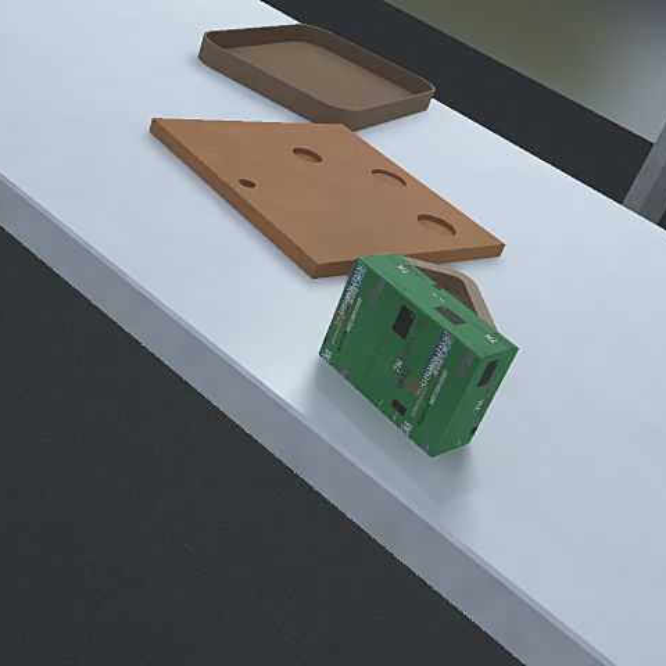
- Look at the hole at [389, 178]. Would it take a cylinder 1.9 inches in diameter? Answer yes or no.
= no
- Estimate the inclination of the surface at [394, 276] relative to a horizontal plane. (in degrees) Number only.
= 1
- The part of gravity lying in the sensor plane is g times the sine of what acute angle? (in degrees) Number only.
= 61
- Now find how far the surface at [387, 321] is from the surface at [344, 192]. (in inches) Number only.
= 8.8
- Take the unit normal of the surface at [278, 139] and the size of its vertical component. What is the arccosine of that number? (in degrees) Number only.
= 0
